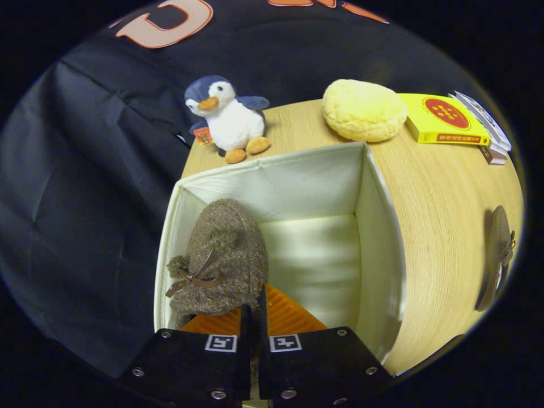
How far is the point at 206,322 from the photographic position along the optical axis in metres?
0.08

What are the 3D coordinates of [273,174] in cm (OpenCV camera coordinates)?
(0.2, -3.1, 17.0)

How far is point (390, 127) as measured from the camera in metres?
0.25

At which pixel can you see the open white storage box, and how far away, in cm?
(379,226), 13.4 cm

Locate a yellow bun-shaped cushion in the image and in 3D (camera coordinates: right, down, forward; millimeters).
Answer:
(364,109), at (152, -174, 236)

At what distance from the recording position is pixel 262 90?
488 millimetres

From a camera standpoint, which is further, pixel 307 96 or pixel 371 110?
pixel 307 96

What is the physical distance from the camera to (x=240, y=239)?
138 millimetres

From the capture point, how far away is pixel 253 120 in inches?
13.38

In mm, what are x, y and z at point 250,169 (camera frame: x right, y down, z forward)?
(-19, -36, 163)

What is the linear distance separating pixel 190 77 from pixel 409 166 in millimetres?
670

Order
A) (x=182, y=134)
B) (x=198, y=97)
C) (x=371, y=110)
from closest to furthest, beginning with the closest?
(x=371, y=110), (x=198, y=97), (x=182, y=134)

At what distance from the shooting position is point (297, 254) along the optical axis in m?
0.26

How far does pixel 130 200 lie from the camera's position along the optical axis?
0.55m

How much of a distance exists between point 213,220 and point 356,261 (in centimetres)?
19.8

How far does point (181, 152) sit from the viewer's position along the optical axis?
2.257 ft

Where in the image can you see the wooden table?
[442,204]

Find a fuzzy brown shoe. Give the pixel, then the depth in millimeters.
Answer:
(221, 255), 128 millimeters

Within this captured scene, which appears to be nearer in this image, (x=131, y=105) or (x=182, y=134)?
(x=131, y=105)

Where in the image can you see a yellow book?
(445, 119)

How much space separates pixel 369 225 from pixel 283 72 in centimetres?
53.0

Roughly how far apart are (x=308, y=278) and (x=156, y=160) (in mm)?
715

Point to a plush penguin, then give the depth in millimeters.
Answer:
(226, 115), 318 millimeters
